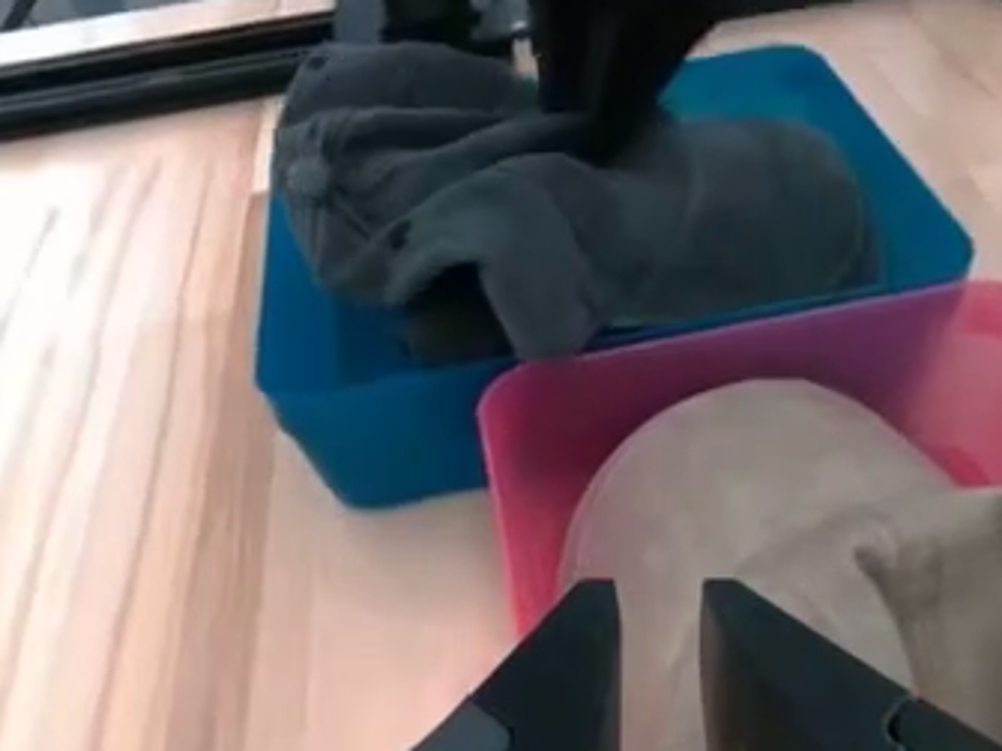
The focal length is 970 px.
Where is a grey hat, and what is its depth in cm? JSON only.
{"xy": [435, 184], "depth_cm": 32.9}
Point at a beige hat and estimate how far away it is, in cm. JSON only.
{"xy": [988, 596], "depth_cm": 24.6}
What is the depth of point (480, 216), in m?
0.31
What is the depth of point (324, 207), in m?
0.34
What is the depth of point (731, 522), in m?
0.27
